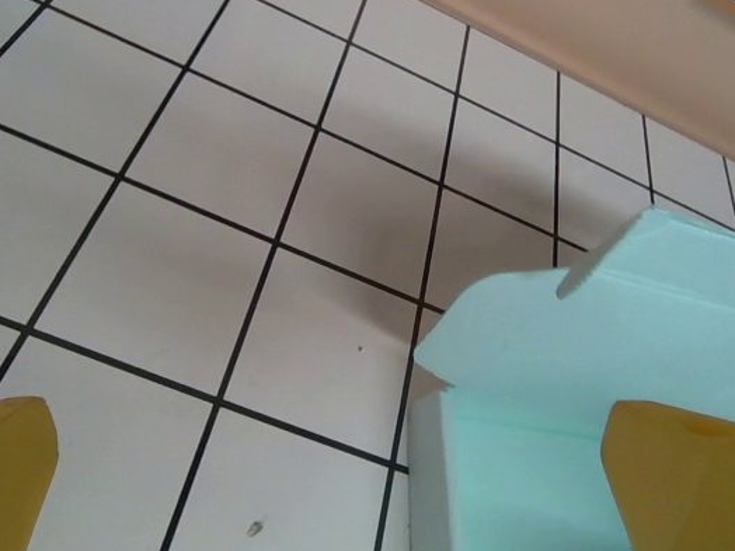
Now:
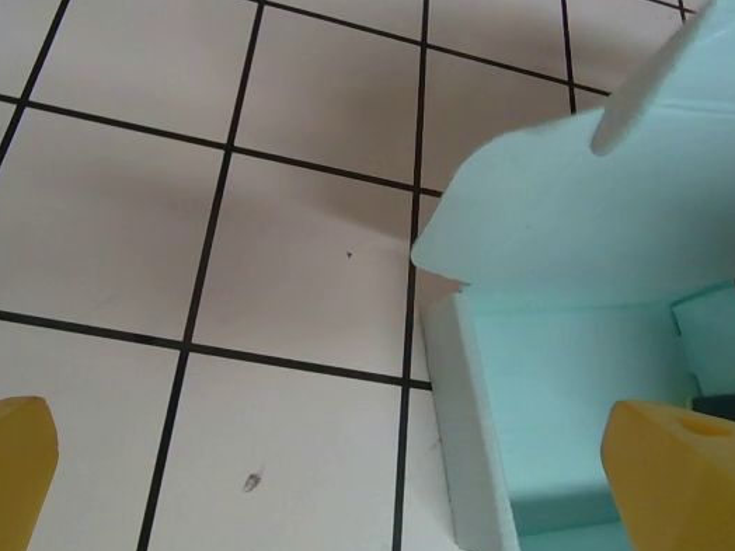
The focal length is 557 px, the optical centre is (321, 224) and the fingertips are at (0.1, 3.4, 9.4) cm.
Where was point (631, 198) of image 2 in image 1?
[590, 342]
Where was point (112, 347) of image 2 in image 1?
[160, 392]
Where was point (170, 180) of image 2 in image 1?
[225, 260]
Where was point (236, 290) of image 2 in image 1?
[265, 361]
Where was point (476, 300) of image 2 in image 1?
[456, 401]
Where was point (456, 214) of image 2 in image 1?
[452, 328]
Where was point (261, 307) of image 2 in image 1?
[283, 379]
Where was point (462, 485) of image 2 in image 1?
out of view
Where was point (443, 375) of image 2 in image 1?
[421, 462]
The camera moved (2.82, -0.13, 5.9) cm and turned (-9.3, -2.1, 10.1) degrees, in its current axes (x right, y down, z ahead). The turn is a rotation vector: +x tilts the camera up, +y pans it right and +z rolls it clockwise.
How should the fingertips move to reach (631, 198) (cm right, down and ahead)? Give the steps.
In image 1: (590, 342)
Lens distortion: small
Corrected for the turn = (590, 342) rotated by (9.3, 2.1, -10.1) degrees = (620, 201)
Parallax in x = 620 − 631 = -11 px
Pixels from centre = 620 − 321 = 299 px
Depth = (focal length × move right − pixels from centre × move ahead) ÷ parallax = (557 × 2.82 − 299 × 5.9) ÷ (-11) = (1570.74 − 1764.1) ÷ (-11) = -193.36 ÷ (-11) = 17.6 cm
Right of the camera = (x − centre x) × depth ÷ focal length = (631 − 321) × 17.6 ÷ 557 = 9.8 cm
Down from the camera = (y − centre y) × depth ÷ focal length = (198 − 224) × 17.6 ÷ 557 = -0.8 cm
Offset = (right, down, depth) − fingertips = (9.8, -0.8, 17.6) − (0.1, 3.4, 9.4) = (9.7, -4.2, 8.2) cm
Is that point where the fingertips would close? no
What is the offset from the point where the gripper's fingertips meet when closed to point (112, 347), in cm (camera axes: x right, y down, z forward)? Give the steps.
In image 1: (160, 392)
Lens distortion: small
Corrected for the turn = (160, 392) rotated by (9.3, 2.1, -10.1) degrees = (210, 319)
Parallax in x = 210 − 112 = 98 px
Pixels from centre = 210 − 321 = -111 px
Depth = (focal length × move right − pixels from centre × move ahead) ÷ parallax = (557 × 2.82 − (-111) × 5.9) ÷ 98 = (1570.74 − (-654.9)) ÷ 98 = 2225.64 ÷ 98 = 22.7 cm
Right of the camera = (x − centre x) × depth ÷ focal length = (112 − 321) × 22.7 ÷ 557 = -8.5 cm
Down from the camera = (y − centre y) × depth ÷ focal length = (347 − 224) × 22.7 ÷ 557 = 5.0 cm
Offset = (right, down, depth) − fingertips = (-8.5, 5.0, 22.7) − (0.1, 3.4, 9.4) = (-8.6, 1.6, 13.3) cm
Is that point where the fingertips would close? no
